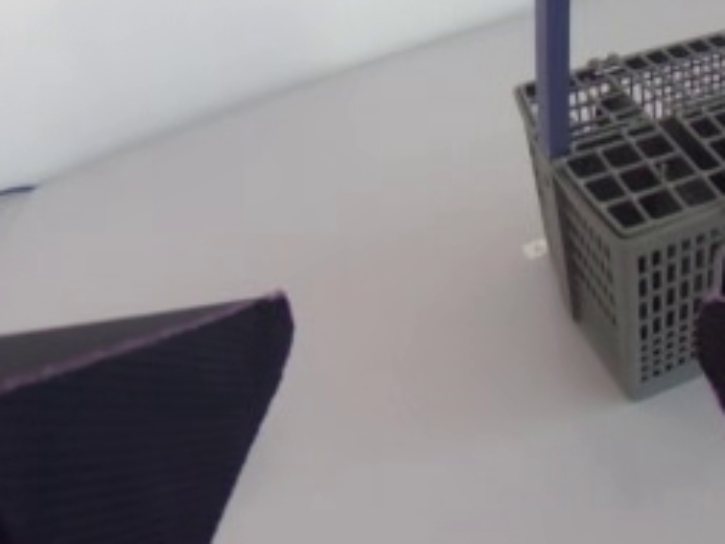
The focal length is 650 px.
What is the depth value of pixel (432, 274), in cm? Roughly is fine.
Answer: It's 44cm away.
What is the depth value of pixel (286, 516), in cm? Roughly is fine.
Answer: It's 34cm away.
What is the depth value of pixel (412, 10), in cm? Roughly is fine.
Answer: It's 70cm away.
What is the depth value of pixel (315, 277), in cm? Roughly is fine.
Answer: It's 47cm away.
What is the depth value of pixel (401, 415), in cm? Roughly is fine.
Answer: It's 36cm away.
What is the depth value of pixel (619, 320), in cm? Roughly is fine.
Answer: It's 28cm away.
